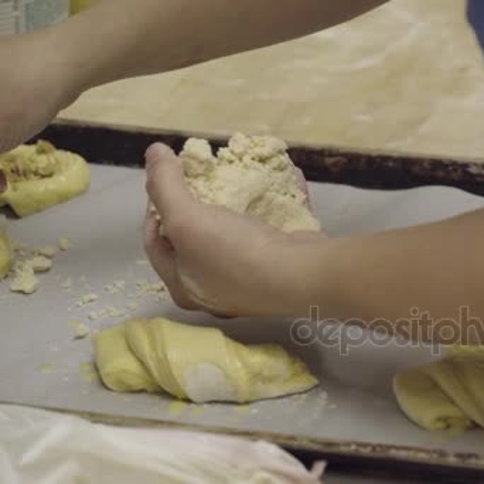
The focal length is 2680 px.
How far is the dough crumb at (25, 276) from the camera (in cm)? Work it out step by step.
Opposite edges: (28, 261), (28, 294)
Real span ~ 2.3 cm
Span in pixels = 294 - 261 = 33 px
Distance = focal length * real span / span in pixels = 2680 * 2.3 / 33 = 186.8 cm
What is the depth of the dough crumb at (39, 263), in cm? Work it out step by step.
Opposite edges: (26, 261), (52, 261)
Real span ~ 1.9 cm
Span in pixels = 52 - 26 = 26 px
Distance = focal length * real span / span in pixels = 2680 * 1.9 / 26 = 195.8 cm
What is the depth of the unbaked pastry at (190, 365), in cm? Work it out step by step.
Opposite edges: (93, 349), (318, 379)
Real span ~ 15.0 cm
Span in pixels = sqrt((318 - 93)**2 + (379 - 349)**2) = 227 px
Distance = focal length * real span / span in pixels = 2680 * 15.0 / 227 = 177.1 cm
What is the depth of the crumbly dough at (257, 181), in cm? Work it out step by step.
Opposite edges: (179, 152), (308, 198)
Real span ~ 9.6 cm
Span in pixels = sqrt((308 - 179)**2 + (198 - 152)**2) = 137 px
Distance = focal length * real span / span in pixels = 2680 * 9.6 / 137 = 187.8 cm
